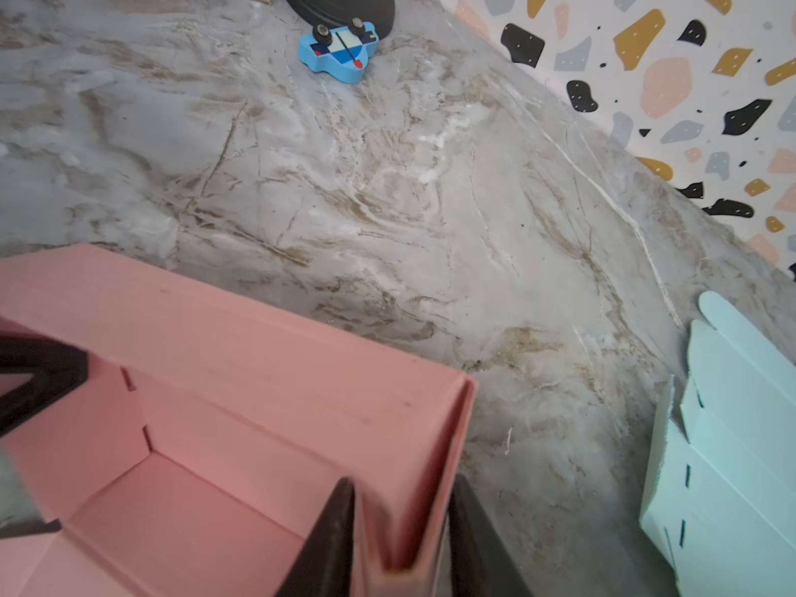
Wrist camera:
Operator: Hit the pink box at (185,464) sideways toward the farthest side edge of the frame. Which way is that, right or left?
Robot: right
Operator: Should a stitched panorama frame go on the left or right edge to reveal more space on the blue toy's side of the gripper?
Robot: left
Operator: Moving sideways, through which edge could the pink box at (185,464) leave the frame only after the longer trip: right or left?
Robot: right
